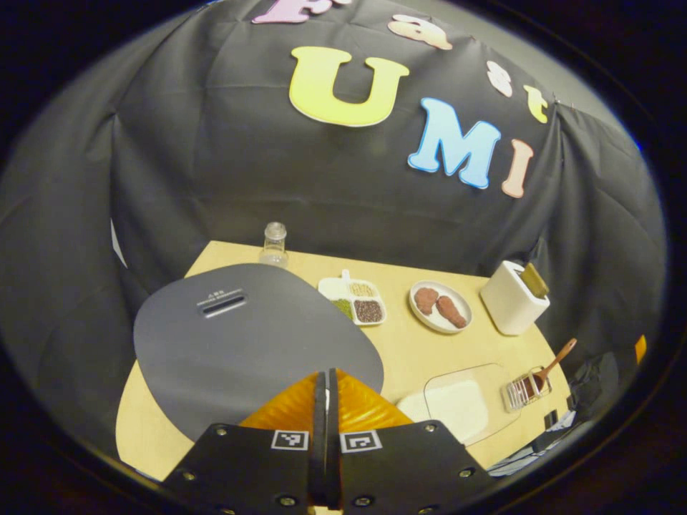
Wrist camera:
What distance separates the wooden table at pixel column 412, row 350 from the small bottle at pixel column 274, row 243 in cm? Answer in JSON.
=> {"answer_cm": 43.4}
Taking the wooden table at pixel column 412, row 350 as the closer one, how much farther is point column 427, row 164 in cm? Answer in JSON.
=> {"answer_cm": 18.4}
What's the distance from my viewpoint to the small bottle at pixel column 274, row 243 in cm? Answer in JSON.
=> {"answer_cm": 47.6}
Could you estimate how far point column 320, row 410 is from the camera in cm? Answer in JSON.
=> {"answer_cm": 8.7}
